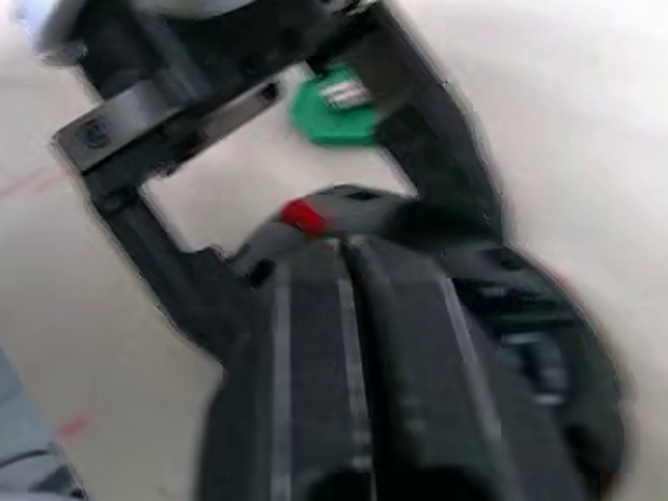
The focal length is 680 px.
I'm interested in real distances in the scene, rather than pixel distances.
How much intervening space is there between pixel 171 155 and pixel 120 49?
2.5 cm

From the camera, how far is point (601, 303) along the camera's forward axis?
0.171 m

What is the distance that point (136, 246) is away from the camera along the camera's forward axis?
0.142m

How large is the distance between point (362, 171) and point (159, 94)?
0.307 ft

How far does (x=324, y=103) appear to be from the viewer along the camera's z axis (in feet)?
0.780

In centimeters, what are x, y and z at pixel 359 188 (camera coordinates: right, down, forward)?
(0.6, -1.7, 18.5)

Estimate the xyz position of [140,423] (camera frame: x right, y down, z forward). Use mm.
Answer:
(-49, 44, 171)

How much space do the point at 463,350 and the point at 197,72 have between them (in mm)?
88

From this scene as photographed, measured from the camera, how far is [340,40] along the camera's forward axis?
16.7 cm

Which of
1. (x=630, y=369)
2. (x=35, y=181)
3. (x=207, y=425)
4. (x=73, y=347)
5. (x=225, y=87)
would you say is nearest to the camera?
(x=207, y=425)

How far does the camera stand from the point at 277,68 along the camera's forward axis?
141mm

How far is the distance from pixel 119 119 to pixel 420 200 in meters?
0.078

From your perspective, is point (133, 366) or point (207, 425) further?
point (133, 366)

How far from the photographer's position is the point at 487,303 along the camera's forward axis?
0.147 meters

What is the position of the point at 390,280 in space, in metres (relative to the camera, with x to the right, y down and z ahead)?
(0.006, 0.003, 0.077)

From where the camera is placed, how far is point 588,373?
0.141 m

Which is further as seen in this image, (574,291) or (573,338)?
(574,291)

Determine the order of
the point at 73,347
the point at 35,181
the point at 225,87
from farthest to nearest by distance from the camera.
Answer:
1. the point at 35,181
2. the point at 73,347
3. the point at 225,87

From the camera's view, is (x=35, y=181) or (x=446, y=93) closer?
(x=446, y=93)

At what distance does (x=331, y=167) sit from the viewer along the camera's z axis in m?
0.220

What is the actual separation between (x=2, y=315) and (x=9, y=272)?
0.018 m

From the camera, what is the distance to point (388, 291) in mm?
74

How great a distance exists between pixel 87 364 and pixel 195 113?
0.279 ft
